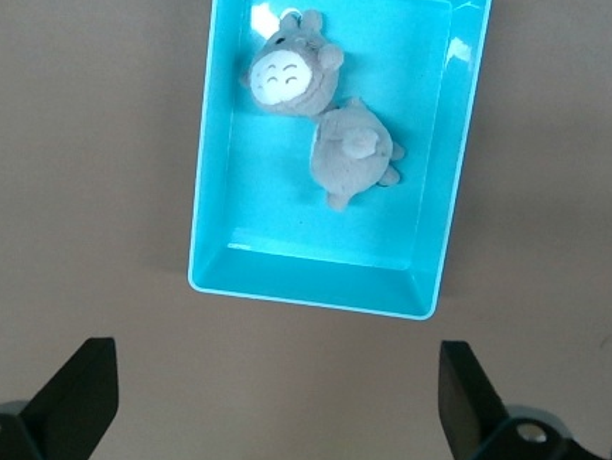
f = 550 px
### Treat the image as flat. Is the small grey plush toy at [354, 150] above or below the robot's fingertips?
Above.

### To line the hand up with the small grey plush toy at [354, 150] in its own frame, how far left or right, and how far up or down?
1.9 inches right, 1.8 inches up.

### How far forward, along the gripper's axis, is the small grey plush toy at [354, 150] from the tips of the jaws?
13.6 inches.

